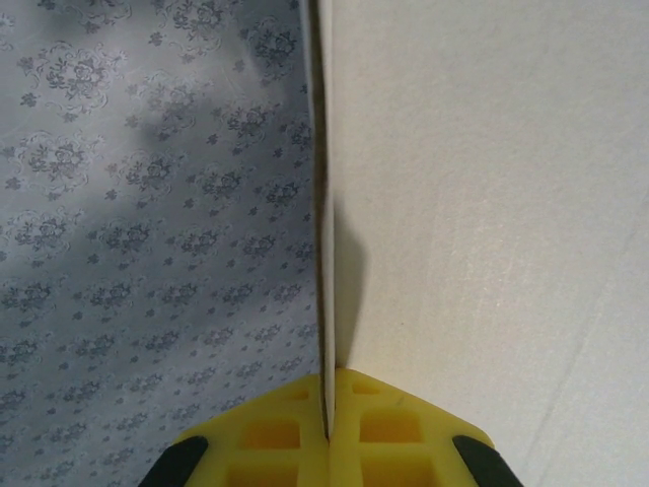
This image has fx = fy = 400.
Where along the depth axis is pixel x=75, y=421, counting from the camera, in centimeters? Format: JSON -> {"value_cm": 58.8}
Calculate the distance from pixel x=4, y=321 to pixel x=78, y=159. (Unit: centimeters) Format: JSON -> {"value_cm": 22.0}
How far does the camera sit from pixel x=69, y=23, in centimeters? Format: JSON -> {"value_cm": 34.9}
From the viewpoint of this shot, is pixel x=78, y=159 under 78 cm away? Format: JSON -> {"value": true}
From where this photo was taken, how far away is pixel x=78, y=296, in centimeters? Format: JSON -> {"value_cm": 48.8}
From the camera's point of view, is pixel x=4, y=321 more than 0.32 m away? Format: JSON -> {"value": true}
